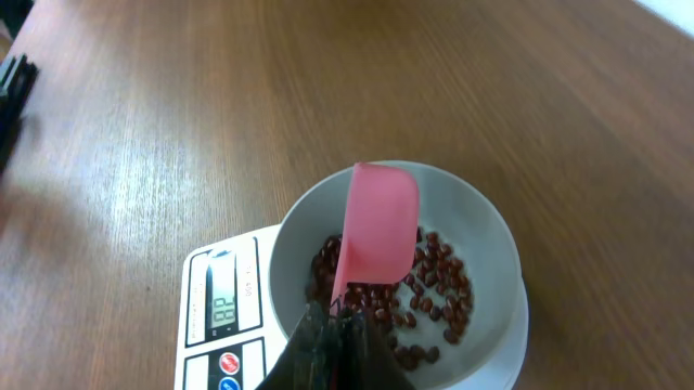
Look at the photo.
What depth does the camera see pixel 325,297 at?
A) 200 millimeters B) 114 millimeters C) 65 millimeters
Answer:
A
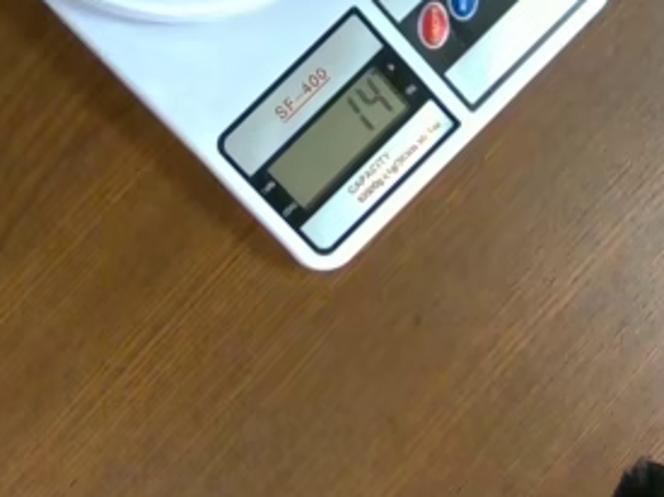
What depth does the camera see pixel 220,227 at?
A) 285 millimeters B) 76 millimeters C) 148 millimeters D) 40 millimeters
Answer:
A
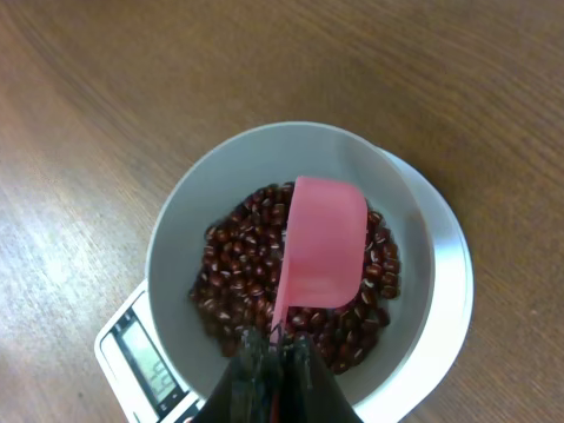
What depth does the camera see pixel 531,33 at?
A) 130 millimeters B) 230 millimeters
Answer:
B
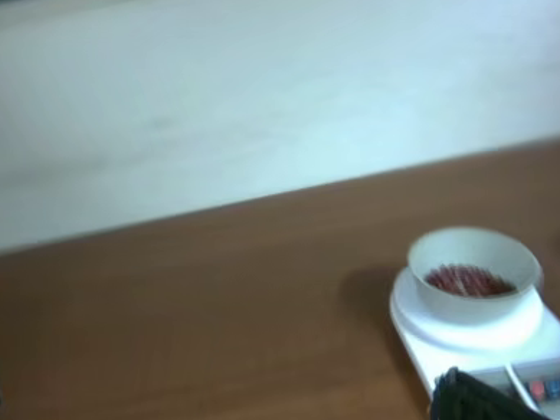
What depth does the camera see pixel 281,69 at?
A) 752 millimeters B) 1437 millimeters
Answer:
A
